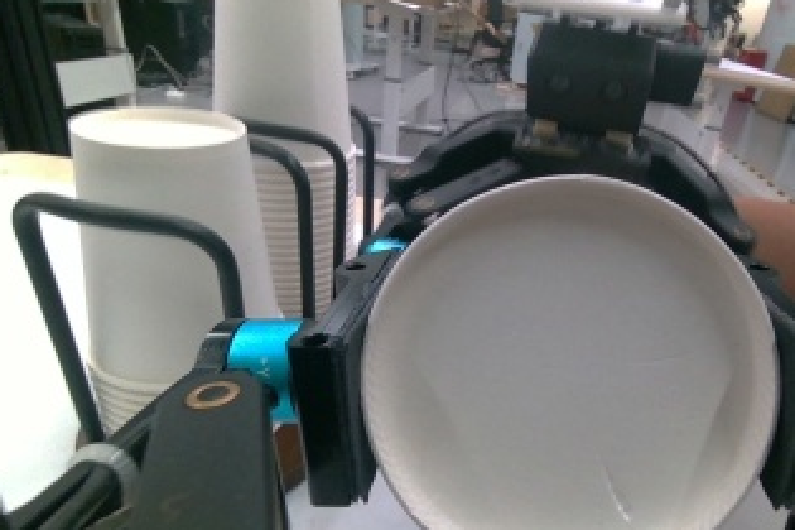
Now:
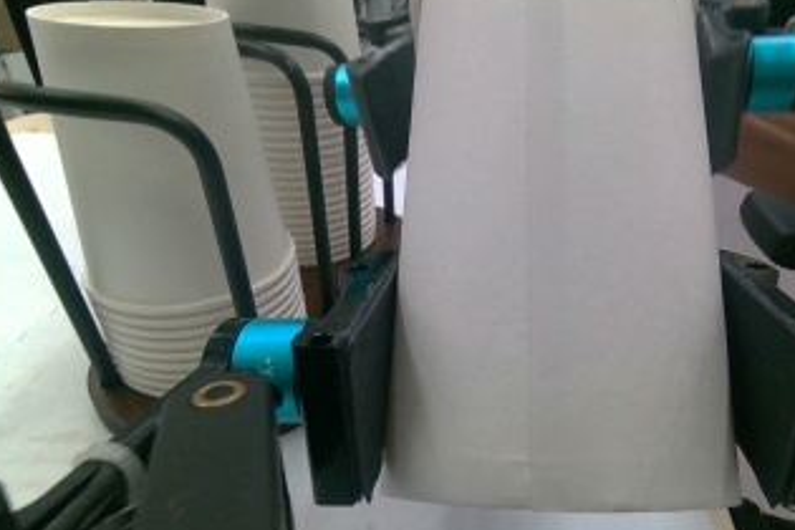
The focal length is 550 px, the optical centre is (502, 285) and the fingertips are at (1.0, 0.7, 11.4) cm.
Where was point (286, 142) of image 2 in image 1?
[283, 222]
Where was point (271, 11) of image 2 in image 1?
[274, 107]
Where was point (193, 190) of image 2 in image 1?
[208, 287]
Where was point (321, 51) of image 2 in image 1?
[320, 147]
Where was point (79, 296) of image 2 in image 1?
[80, 369]
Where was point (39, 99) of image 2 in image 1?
[76, 211]
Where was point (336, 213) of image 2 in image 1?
[323, 284]
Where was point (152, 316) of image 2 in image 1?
[150, 393]
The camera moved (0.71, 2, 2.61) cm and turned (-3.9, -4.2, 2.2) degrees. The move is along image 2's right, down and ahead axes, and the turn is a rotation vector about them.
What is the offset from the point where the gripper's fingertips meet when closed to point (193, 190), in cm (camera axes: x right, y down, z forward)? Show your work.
In image 1: (208, 287)
Lens distortion: small
Corrected for the turn = (208, 287) rotated by (3.9, 4.2, -2.2) degrees = (257, 260)
Parallax in y = 260 − 190 = 70 px
Pixels from centre = 260 − 285 = -25 px
Depth = (focal length × move down − pixels from centre × move ahead) ÷ parallax = (550 × 2 − (-25) × 2.61) ÷ 70 = (1100 − (-65.25)) ÷ 70 = 1165.25 ÷ 70 = 16.6 cm
Right of the camera = (x − centre x) × depth ÷ focal length = (193 − 502) × 16.6 ÷ 550 = -9.3 cm
Down from the camera = (y − centre y) × depth ÷ focal length = (190 − 285) × 16.6 ÷ 550 = -2.9 cm
Offset = (right, down, depth) − fingertips = (-9.3, -2.9, 16.6) − (1.0, 0.7, 11.4) = (-10.3, -3.6, 5.2) cm
Between the fingers? no
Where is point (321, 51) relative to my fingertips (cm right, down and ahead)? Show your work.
In image 1: (320, 147)
Lens distortion: small
Corrected for the turn = (320, 147) rotated by (3.9, 4.2, -2.2) degrees = (355, 116)
Parallax in y = 116 − 51 = 65 px
Pixels from centre = 116 − 285 = -169 px
Depth = (focal length × move down − pixels from centre × move ahead) ÷ parallax = (550 × 2 − (-169) × 2.61) ÷ 65 = (1100 − (-441.09)) ÷ 65 = 1541.09 ÷ 65 = 23.7 cm
Right of the camera ≈ -7.9 cm
Down from the camera ≈ -10.2 cm
Offset = (right, down, depth) − fingertips = (-7.9, -10.2, 23.7) − (1.0, 0.7, 11.4) = (-8.9, -10.9, 12.3) cm
Between the fingers? no
